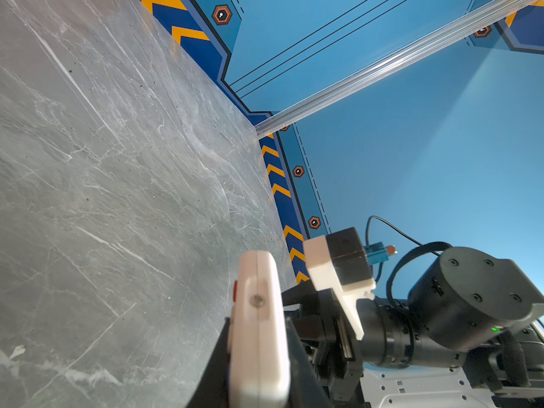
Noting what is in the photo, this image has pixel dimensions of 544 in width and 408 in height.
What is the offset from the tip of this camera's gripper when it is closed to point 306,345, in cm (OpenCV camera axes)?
(3.8, 7.2, 12.0)

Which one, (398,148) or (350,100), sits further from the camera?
(350,100)

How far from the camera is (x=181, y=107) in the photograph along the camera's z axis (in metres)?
0.431

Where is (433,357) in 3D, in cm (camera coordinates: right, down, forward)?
(15.1, 13.4, 22.7)

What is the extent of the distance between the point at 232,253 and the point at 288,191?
0.507 m

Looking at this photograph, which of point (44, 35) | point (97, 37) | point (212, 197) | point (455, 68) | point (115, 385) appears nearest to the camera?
point (115, 385)

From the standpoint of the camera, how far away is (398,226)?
766 mm

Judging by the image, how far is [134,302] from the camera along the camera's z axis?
0.751ft

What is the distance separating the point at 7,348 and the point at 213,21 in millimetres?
616

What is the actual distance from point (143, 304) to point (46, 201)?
0.129 metres

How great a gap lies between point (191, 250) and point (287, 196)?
607 mm

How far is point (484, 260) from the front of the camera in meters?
0.202

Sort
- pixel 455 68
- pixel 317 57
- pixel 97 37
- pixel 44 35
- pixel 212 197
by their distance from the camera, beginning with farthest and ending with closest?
pixel 455 68 → pixel 317 57 → pixel 212 197 → pixel 97 37 → pixel 44 35

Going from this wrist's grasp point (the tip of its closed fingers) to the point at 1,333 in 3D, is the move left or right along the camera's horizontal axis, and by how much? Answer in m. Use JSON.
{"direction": "left", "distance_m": 0.169}

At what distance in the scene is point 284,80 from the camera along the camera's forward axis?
0.762 meters

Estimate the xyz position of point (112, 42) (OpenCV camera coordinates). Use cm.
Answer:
(-22.9, -21.6, 31.0)

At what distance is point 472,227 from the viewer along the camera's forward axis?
2.295 ft

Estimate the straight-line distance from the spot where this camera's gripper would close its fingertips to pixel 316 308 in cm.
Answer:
16.7

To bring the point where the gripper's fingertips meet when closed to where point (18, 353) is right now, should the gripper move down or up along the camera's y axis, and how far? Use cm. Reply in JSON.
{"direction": "down", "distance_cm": 4.4}

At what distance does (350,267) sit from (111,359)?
21.8 cm

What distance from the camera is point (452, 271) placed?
19.1cm

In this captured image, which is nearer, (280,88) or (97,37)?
(97,37)

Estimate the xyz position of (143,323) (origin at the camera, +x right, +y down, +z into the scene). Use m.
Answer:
(-0.134, 0.116, 0.232)

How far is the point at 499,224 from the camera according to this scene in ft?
2.228

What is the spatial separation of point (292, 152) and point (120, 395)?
0.837 metres

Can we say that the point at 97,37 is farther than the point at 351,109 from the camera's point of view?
No

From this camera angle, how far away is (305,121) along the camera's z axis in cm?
92.2
